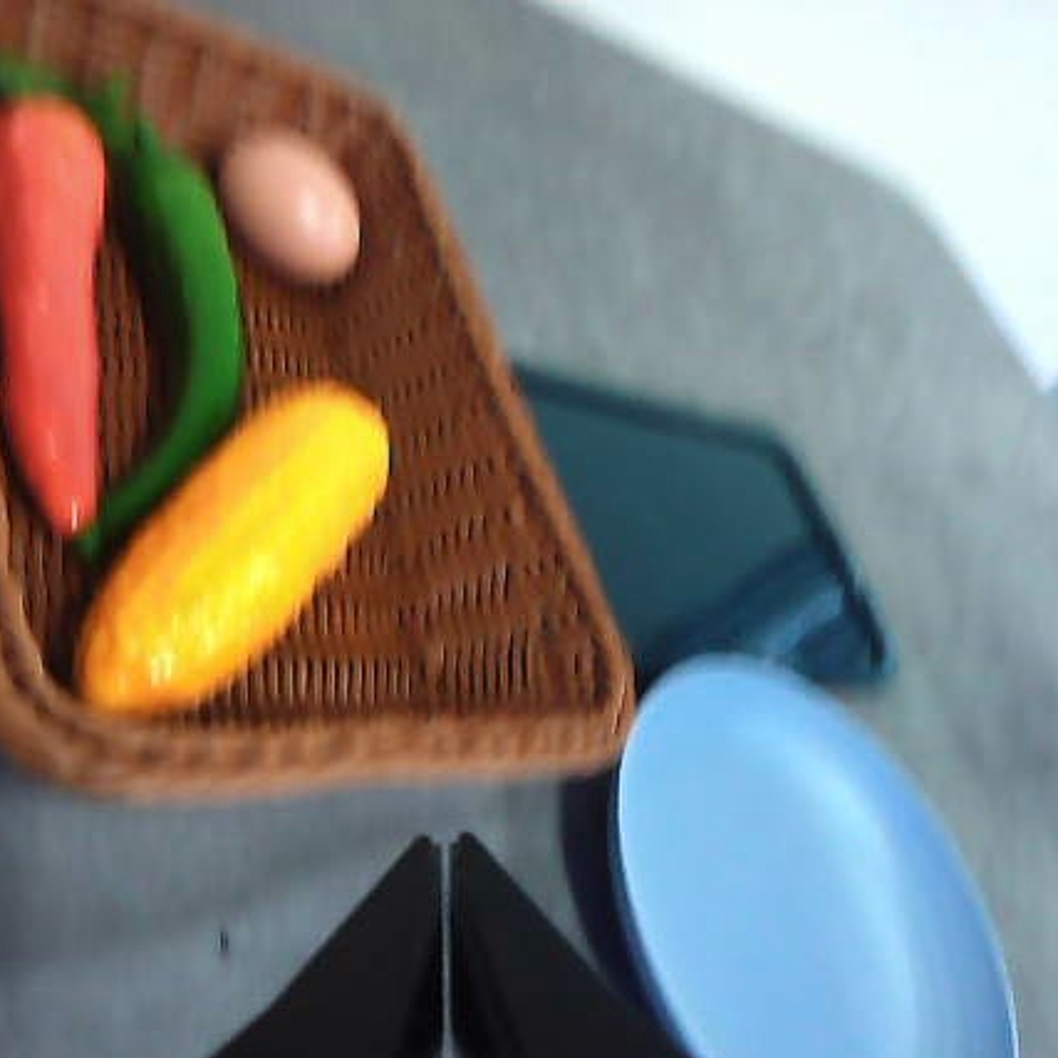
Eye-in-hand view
Query: Cutting away the image from the top down, is the pale pinkish egg at (288, 206) gone before the orange-yellow corn?
a. no b. yes
Result: b
Query: If the red-orange carrot slid steadily rightward across the picture while the pale pinkish egg at (288, 206) stayed put, would their side-to-side gap shrink at first?
a. no b. yes
Result: b
Query: If the orange-yellow corn were shoved sideways into the red-orange carrot, which side of the orange-yellow corn would take the hit, left or right, as the camera sees it?
a. right b. left
Result: b
Query: If the image were rotated by two quarter turns, would the pale pinkish egg at (288, 206) sit on the right or left?
a. right b. left
Result: a
Query: Suppose the planner flips the frame vertically. Which side, left or right, holds the orange-yellow corn?
a. right b. left
Result: b
